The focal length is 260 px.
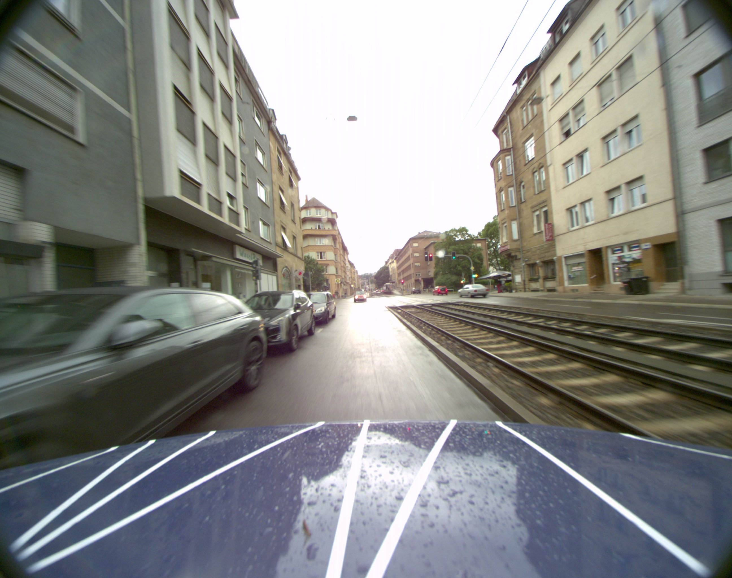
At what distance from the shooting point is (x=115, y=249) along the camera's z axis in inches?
294

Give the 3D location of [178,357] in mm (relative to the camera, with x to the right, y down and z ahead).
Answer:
(-1974, 685, 2689)

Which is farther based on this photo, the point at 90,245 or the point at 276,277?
the point at 276,277

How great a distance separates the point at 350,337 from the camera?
942 cm

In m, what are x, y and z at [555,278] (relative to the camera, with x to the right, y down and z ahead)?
(16.17, -1.19, 22.09)

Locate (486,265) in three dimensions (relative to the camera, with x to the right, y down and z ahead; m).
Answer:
(32.93, -7.23, 70.96)

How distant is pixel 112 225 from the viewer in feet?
23.0

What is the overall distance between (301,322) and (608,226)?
20.7 m

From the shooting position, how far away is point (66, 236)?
19.4 feet

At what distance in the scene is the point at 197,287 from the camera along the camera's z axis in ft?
44.7

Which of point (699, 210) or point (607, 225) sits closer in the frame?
point (699, 210)

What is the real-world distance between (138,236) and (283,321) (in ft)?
17.7

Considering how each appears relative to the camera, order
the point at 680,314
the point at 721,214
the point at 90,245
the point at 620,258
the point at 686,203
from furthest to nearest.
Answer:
the point at 620,258, the point at 686,203, the point at 721,214, the point at 680,314, the point at 90,245

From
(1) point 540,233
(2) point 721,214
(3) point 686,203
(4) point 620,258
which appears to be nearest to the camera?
(2) point 721,214

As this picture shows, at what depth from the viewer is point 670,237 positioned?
13514mm

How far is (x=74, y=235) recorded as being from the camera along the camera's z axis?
607cm

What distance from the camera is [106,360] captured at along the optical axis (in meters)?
1.94

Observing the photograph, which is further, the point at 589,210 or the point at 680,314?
the point at 589,210

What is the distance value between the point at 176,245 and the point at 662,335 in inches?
602

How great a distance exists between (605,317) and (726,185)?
8.73 meters

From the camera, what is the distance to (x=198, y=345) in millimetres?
3018

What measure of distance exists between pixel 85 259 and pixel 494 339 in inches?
482

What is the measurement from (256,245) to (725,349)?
17257 mm
